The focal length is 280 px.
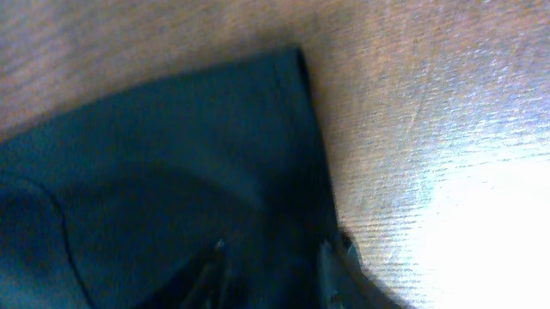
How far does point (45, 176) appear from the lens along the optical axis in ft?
0.453

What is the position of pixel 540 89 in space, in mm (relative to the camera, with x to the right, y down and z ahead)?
(77, -18, 79)

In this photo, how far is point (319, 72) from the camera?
0.096m

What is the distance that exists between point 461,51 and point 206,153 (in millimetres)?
92

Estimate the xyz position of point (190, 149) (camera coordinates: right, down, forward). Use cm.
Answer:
(-3.3, -0.2, 11.2)

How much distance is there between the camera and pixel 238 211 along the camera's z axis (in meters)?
0.112

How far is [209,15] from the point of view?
0.102m

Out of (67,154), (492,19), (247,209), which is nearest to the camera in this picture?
(492,19)

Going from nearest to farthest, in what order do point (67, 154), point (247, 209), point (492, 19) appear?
point (492, 19), point (247, 209), point (67, 154)

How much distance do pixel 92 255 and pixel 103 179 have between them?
33 mm

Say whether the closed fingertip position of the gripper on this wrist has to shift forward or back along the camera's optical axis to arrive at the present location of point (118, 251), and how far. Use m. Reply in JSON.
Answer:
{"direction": "forward", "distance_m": 0.026}

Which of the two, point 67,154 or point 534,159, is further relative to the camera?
point 67,154

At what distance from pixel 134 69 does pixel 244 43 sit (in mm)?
51

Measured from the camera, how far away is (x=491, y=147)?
0.086m

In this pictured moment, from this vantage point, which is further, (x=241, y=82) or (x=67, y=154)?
(x=67, y=154)

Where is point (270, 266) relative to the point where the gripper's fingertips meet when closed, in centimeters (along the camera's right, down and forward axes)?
(-0.1, 1.0, 1.6)

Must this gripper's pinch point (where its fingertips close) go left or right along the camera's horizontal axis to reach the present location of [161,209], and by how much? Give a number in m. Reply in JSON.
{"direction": "left", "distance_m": 0.048}

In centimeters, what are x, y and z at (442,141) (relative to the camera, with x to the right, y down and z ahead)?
(5.5, -0.4, 9.0)

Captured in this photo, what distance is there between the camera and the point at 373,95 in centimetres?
9.3

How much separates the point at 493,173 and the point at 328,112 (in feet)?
0.184

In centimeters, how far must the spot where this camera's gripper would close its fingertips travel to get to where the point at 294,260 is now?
1.8

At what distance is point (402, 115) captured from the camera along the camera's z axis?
0.301 feet

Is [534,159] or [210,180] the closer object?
[534,159]

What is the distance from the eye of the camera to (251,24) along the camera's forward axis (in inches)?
3.89

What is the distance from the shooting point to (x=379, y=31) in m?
0.088

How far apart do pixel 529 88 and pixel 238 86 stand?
0.294 feet

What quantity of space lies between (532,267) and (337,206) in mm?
66
